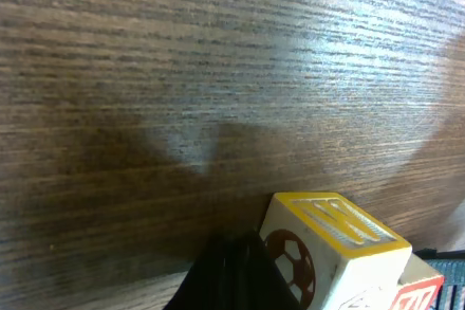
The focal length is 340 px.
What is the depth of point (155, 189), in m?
0.08
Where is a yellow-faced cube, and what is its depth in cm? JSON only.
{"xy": [339, 255], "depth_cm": 8.0}
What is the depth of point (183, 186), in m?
0.08
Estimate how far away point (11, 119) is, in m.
0.06
